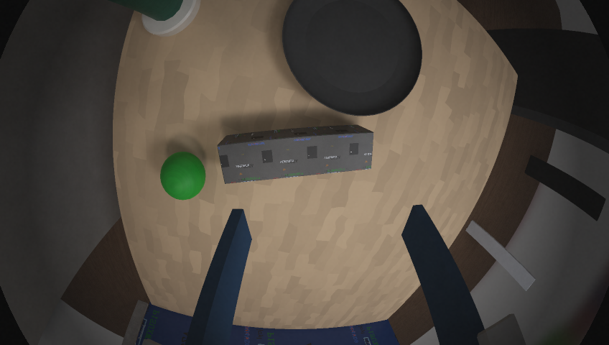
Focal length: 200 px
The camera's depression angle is 65 deg.
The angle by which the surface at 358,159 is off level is 0 deg.
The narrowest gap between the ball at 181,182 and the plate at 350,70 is 16.5 cm.
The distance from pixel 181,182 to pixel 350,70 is 26.9 cm.
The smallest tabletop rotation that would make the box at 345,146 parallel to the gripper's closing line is 1 deg.
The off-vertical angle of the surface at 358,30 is 90 deg.
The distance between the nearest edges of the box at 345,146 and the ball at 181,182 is 3.3 cm.
